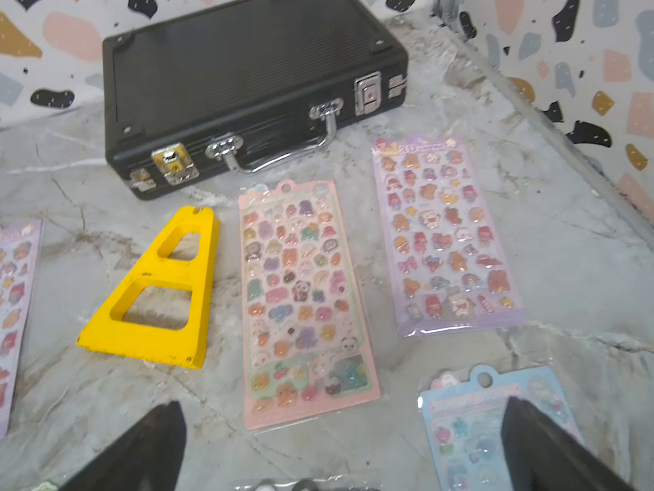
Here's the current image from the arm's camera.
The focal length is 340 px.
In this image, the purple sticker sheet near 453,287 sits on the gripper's right.
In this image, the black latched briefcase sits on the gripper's left.
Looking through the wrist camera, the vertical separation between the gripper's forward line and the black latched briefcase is 2 in up.
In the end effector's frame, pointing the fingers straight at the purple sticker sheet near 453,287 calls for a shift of 3 in right and 3 in down.
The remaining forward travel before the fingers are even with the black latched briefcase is 11 in.
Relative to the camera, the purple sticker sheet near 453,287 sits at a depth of 11 in.
